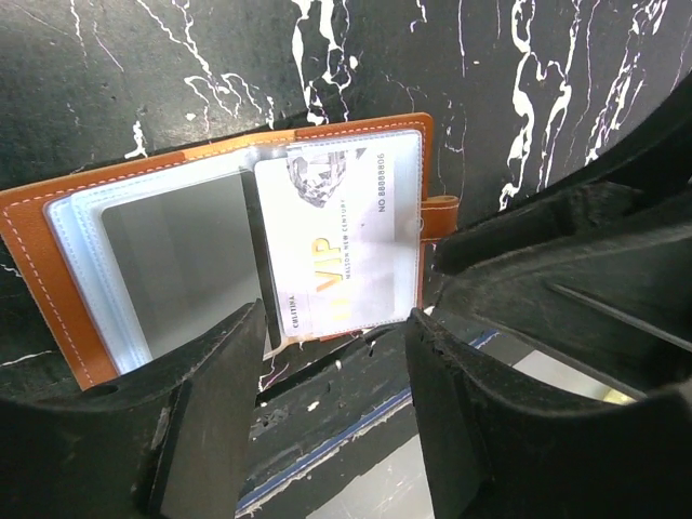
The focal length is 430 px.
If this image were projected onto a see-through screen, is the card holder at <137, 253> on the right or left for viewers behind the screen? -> Right.
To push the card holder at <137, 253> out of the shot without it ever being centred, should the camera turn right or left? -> Right.
